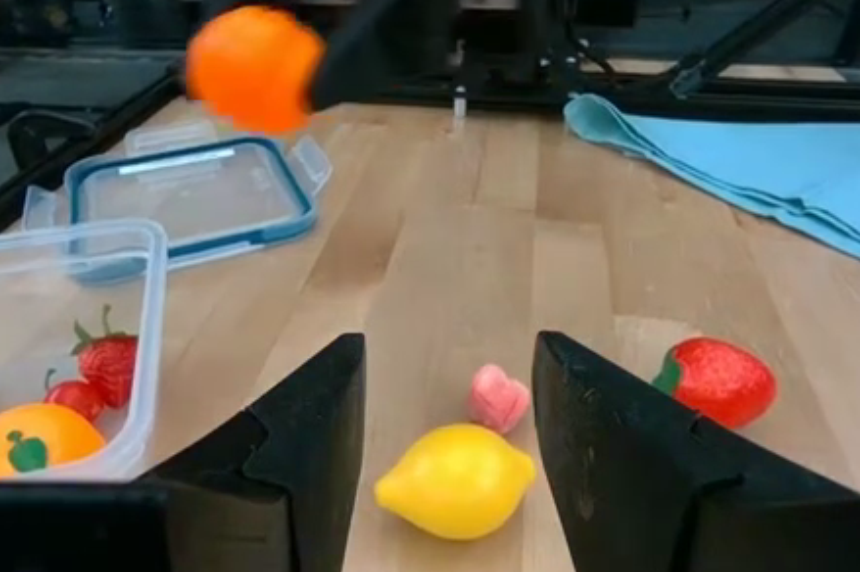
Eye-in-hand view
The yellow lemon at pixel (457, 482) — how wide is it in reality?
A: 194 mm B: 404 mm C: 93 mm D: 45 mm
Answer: D: 45 mm
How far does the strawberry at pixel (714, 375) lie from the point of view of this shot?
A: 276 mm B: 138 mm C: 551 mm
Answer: A: 276 mm
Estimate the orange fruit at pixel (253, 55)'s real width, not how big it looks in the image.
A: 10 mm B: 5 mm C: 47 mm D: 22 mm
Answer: C: 47 mm
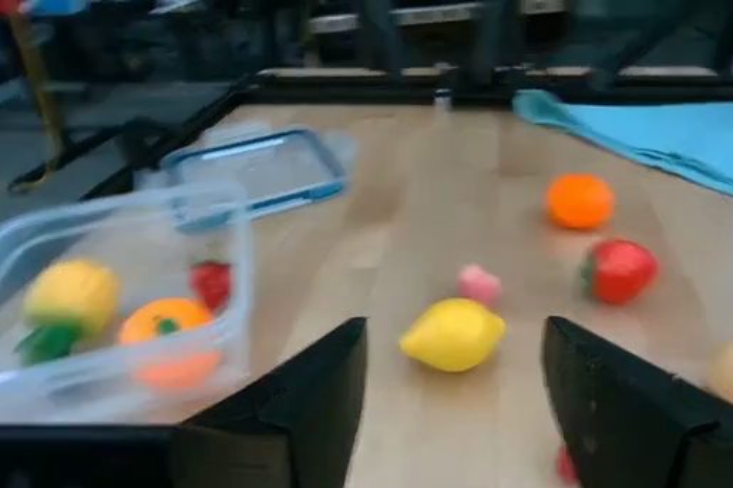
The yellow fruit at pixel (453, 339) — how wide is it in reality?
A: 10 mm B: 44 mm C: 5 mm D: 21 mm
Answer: B: 44 mm
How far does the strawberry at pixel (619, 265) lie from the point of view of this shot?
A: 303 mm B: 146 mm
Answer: A: 303 mm
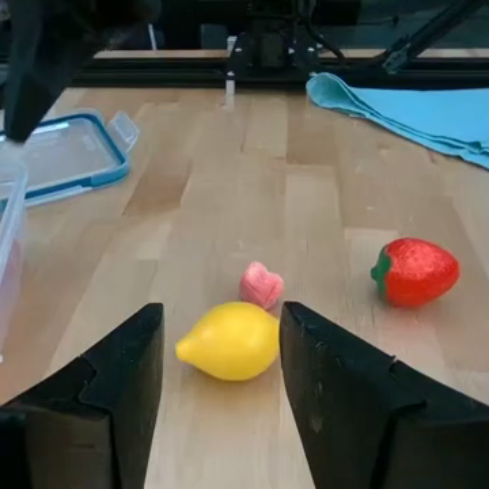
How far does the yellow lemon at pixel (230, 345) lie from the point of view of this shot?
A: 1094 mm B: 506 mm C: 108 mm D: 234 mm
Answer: D: 234 mm
